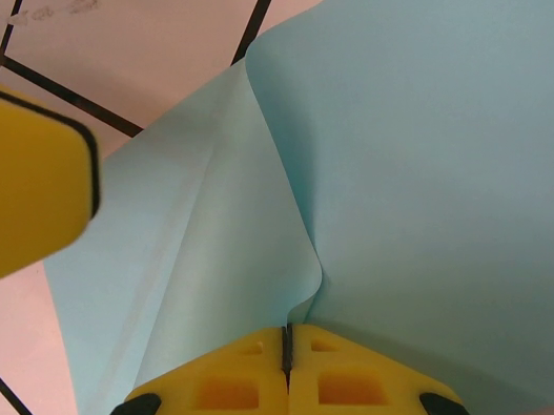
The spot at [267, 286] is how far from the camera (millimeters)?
100
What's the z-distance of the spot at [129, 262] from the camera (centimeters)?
12.0
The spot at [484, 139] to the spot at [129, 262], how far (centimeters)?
9.7
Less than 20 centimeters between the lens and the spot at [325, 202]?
yes
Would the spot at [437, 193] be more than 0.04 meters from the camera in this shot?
yes
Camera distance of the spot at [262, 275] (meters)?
0.101
